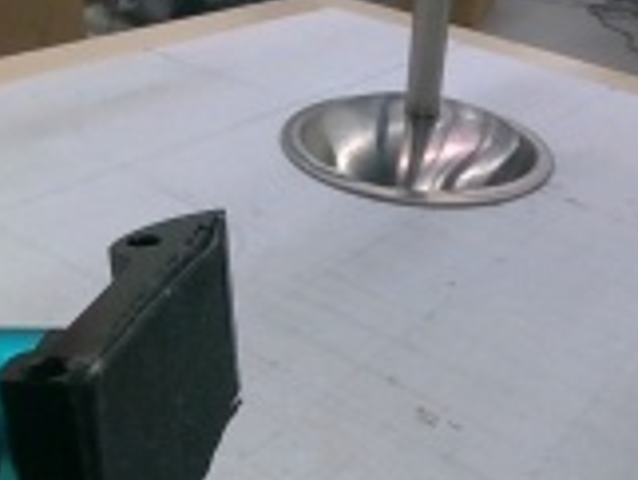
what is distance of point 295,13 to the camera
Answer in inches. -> ~27.1 in
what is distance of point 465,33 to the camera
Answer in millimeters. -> ~704 mm
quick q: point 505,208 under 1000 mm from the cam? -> Yep
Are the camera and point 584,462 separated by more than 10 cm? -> Yep
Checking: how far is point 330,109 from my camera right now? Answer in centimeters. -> ~49.2 cm
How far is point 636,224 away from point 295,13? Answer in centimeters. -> ~37.6 cm
